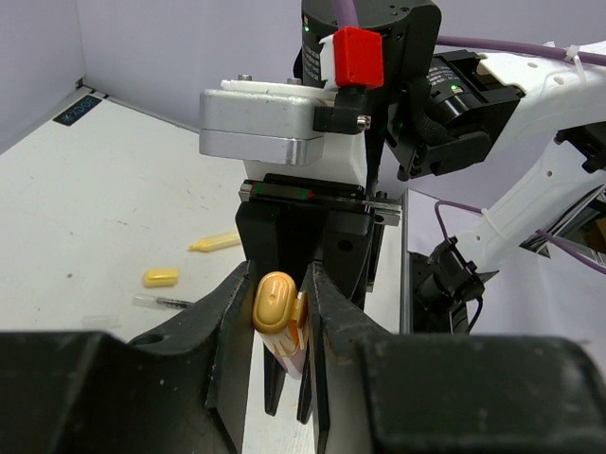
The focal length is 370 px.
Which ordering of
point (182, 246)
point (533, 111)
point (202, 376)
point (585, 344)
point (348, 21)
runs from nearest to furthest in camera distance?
point (202, 376) < point (348, 21) < point (533, 111) < point (182, 246) < point (585, 344)

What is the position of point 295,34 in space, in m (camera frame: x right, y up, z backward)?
(0.000, 0.347, -0.652)

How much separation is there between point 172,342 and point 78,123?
0.757 metres

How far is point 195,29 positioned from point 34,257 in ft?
1.568

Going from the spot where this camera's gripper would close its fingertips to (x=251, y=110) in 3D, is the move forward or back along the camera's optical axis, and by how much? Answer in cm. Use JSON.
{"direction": "back", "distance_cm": 2.2}

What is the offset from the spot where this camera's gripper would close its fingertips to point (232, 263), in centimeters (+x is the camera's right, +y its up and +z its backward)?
(-9.4, -3.5, -43.5)

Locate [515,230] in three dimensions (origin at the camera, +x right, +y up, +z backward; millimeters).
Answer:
(281, 0, -472)

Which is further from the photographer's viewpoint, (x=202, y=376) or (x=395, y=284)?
(x=395, y=284)

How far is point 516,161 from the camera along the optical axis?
74.0cm

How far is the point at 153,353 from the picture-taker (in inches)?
1.71

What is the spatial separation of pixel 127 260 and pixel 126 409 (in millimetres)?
540

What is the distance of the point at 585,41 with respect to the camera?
22.56 inches

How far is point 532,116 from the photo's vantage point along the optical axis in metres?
0.267

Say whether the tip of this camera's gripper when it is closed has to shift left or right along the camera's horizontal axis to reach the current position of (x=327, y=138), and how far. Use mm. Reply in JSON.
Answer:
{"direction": "right", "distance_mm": 18}

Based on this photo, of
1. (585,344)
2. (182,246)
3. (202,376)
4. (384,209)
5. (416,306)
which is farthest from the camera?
(585,344)

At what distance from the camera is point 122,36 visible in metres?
0.719

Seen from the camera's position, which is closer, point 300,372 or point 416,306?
point 300,372

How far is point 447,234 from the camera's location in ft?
2.536

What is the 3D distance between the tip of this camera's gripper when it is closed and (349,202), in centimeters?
4.9

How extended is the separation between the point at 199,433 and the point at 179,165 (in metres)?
0.668

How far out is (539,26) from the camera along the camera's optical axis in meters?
0.571

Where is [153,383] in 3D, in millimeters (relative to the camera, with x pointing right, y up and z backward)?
(-19, -20, -49)

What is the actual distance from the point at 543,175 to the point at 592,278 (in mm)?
582

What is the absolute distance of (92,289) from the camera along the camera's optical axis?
493 millimetres

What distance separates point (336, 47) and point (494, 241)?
455 millimetres

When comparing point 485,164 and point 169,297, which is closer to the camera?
point 169,297

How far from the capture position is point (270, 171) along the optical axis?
18.1cm
